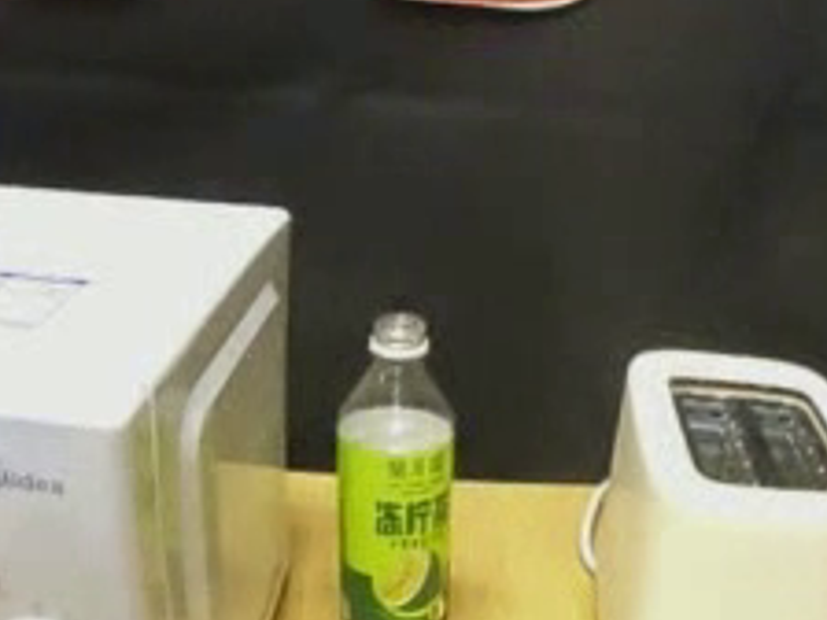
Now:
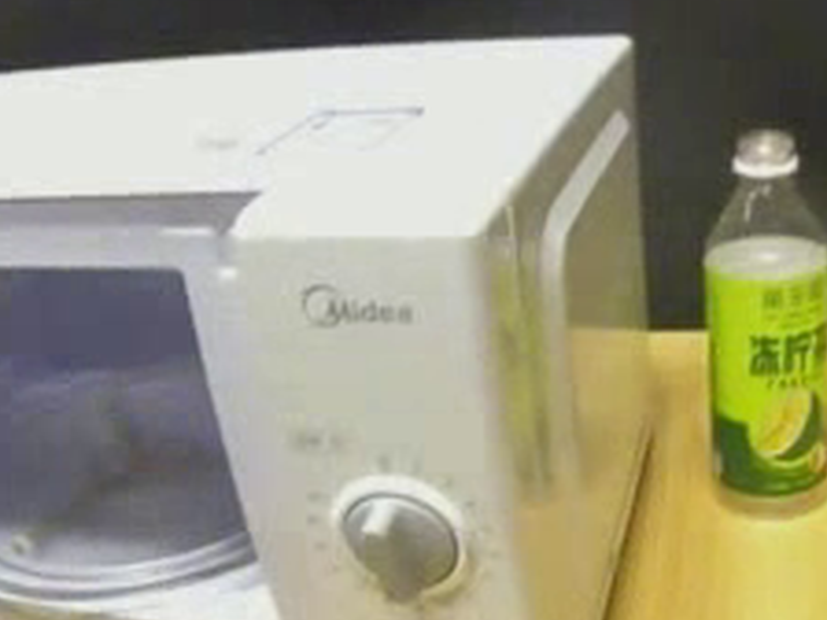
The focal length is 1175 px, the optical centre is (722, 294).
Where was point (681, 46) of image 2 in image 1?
[341, 205]
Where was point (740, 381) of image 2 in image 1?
[366, 539]
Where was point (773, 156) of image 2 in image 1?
[405, 339]
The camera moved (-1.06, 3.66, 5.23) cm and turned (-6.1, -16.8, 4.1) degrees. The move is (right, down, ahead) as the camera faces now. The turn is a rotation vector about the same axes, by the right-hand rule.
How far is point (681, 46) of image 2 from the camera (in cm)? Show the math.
Same point in image 1: (341, 205)
Lens distortion: too large to triangulate
Estimated depth ≈ 77.7 cm
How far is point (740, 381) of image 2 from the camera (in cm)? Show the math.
Same point in image 1: (366, 539)
Lens distortion: too large to triangulate
Estimated depth ≈ 56.2 cm
